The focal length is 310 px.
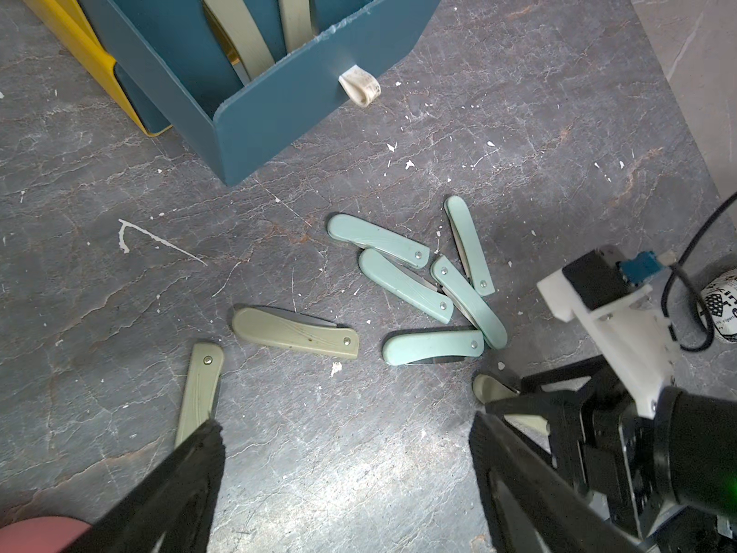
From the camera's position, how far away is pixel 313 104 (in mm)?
177

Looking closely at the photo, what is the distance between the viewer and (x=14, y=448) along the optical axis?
0.588ft

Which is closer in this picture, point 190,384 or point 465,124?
point 190,384

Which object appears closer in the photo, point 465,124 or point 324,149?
point 324,149

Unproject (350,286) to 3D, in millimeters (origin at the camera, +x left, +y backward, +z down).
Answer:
(16, -269, 7)

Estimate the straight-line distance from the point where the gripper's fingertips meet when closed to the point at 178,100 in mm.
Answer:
146

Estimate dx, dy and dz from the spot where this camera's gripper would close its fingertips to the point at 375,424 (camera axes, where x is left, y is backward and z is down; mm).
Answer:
(-11, -157, 64)

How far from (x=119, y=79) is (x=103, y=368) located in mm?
176

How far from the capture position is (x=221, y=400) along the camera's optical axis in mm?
221

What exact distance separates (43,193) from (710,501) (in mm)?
435

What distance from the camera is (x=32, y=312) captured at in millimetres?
192

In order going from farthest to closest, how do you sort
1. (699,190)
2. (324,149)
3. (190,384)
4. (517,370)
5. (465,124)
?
(699,190)
(465,124)
(517,370)
(324,149)
(190,384)

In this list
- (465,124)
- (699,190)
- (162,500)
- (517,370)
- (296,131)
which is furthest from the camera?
(699,190)

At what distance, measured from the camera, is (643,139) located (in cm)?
44.9

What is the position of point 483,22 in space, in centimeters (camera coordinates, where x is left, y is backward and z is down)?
(-14.4, -39.1, -30.2)

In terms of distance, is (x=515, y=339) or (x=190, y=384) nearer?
(x=190, y=384)

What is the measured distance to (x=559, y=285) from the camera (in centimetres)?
21.5

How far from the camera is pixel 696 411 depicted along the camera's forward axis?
0.18m

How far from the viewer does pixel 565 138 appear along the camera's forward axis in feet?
1.30

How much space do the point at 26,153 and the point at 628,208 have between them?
0.61m

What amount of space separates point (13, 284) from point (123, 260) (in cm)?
6.4

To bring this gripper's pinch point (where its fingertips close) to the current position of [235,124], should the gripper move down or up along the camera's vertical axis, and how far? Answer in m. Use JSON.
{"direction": "up", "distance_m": 0.109}

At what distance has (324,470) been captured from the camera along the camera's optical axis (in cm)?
23.5

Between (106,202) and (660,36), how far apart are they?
2.645ft

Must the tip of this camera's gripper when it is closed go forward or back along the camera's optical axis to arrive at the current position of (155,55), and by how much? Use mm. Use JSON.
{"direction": "forward", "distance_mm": 19}

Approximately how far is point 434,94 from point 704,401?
31.8 cm

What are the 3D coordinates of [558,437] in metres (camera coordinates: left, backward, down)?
(-0.116, -0.202, 0.092)
